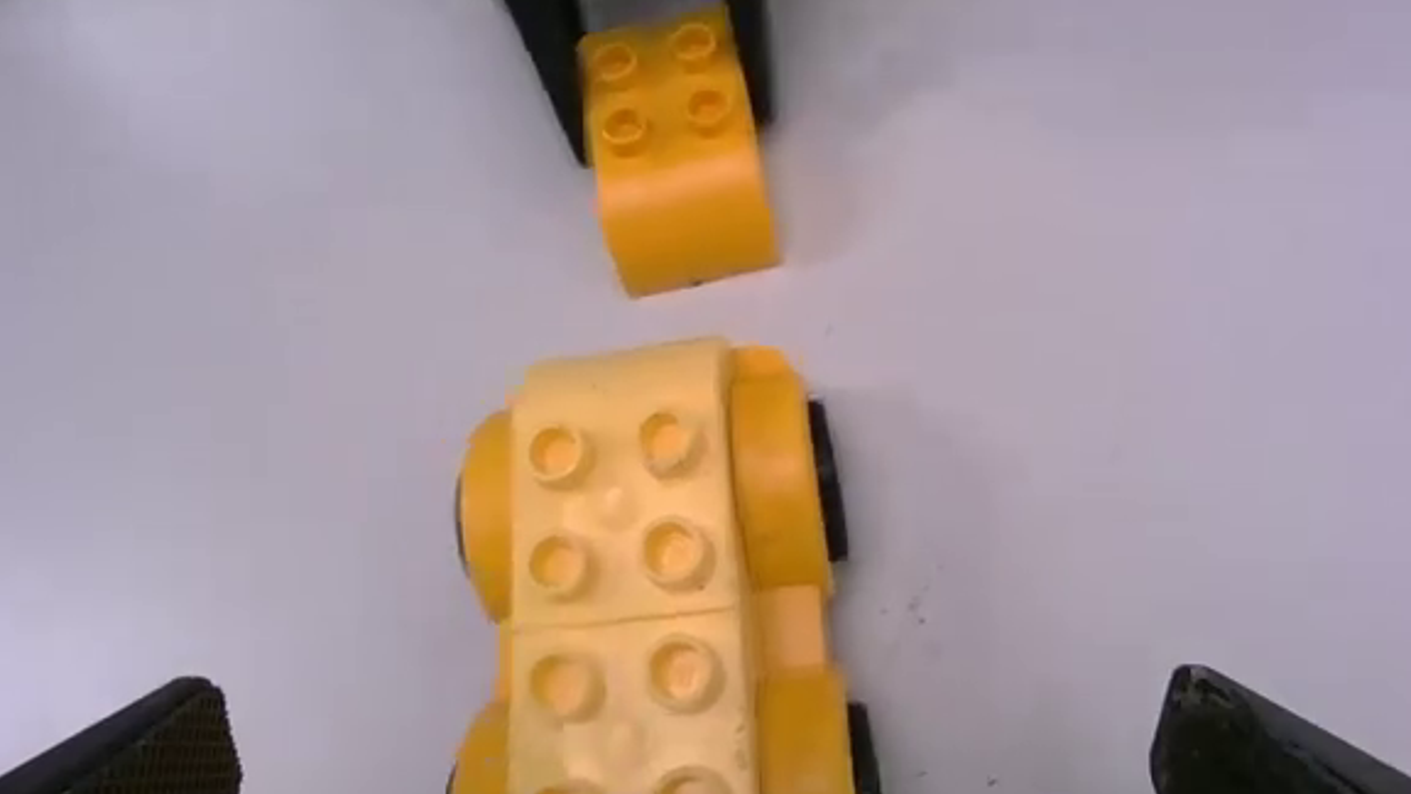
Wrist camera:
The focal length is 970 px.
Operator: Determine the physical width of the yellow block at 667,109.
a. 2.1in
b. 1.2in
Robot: b
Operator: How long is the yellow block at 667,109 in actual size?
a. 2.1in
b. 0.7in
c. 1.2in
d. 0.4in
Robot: a
